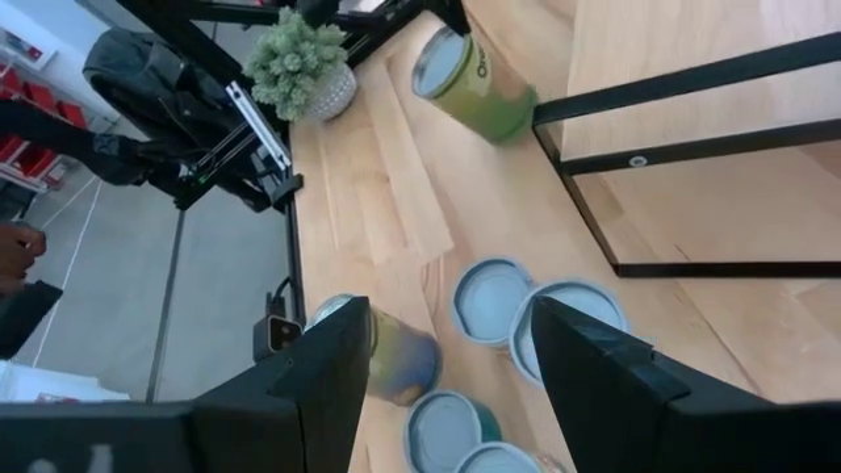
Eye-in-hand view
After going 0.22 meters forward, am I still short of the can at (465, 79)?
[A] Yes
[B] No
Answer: A
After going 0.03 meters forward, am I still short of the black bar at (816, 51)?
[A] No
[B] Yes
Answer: B
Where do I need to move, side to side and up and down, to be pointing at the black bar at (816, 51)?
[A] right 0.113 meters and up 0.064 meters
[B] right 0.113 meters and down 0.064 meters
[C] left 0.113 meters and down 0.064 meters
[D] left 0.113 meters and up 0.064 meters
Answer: A
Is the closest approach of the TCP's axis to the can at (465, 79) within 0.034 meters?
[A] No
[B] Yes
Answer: A
